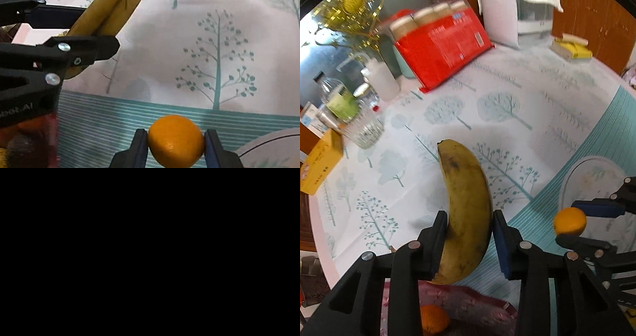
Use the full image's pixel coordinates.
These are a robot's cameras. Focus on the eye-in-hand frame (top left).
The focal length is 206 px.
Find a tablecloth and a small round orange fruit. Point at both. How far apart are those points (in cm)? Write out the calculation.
Tablecloth: at (276, 38), depth: about 21.2 cm
Small round orange fruit: at (177, 142), depth: about 10.8 cm
Difference in the image plane: about 14.0 cm
Depth difference = 21.2 - 10.8 = 10.4 cm
Total distance = sqrt(difference in the image plane^2 + depth difference^2) = sqrt(14.0^2 + 10.4^2) = 17.4 cm
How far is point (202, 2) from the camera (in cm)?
26.0
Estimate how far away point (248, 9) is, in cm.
23.7
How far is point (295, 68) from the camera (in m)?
0.192
